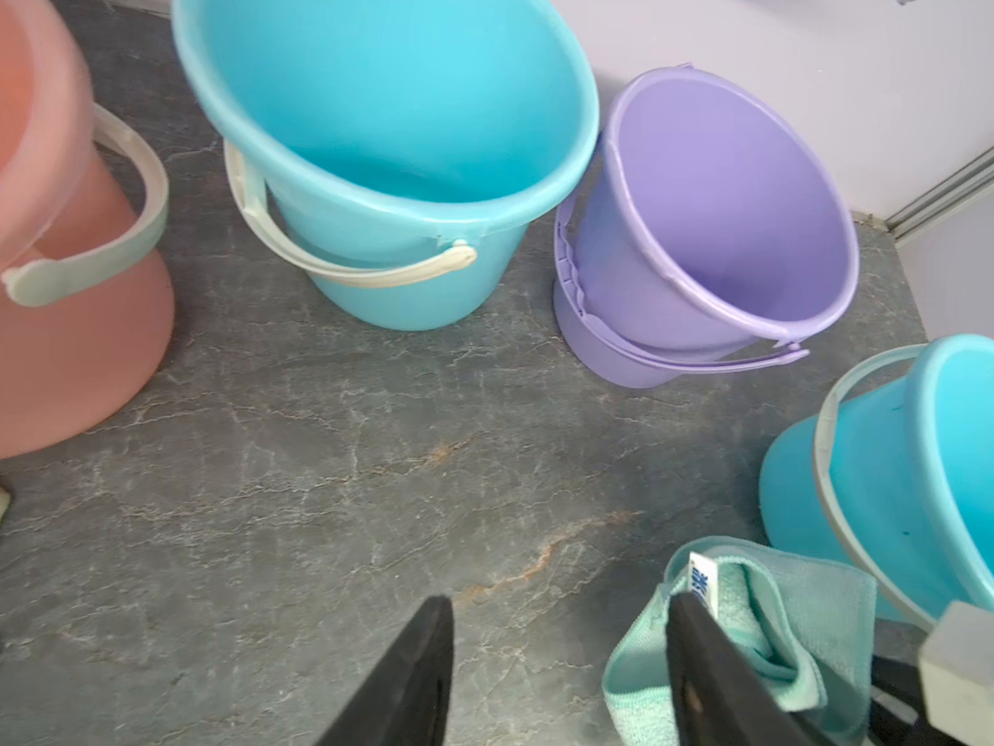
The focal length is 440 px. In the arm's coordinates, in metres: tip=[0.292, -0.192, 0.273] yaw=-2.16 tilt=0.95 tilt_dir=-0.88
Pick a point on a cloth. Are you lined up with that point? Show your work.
Cloth: pixel (821, 607)
Going straight down, the gripper lands at: (421, 594)
Offset right in the image ≈ 0.185 m
Offset up in the image ≈ -0.005 m
Image right, in the arm's axes = (cos(yaw), sin(yaw)) = (cos(-2.16), sin(-2.16)) = (-0.556, -0.831)
Image up, in the arm's axes = (-sin(yaw), cos(yaw)) = (0.831, -0.556)
Move = offset right × image right + offset up × image up = 0.185 × (-0.556, -0.831) + (-0.005) × (0.831, -0.556) = (-0.107, -0.151) m
New position = tip + move = (0.292, -0.192) + (-0.107, -0.151) = (0.185, -0.343) m
Distance to move = √((-0.107)² + (-0.151)²) = 0.185 m
Lined up (within 0.02 m)? 0.185 ≥ 0.02, so no
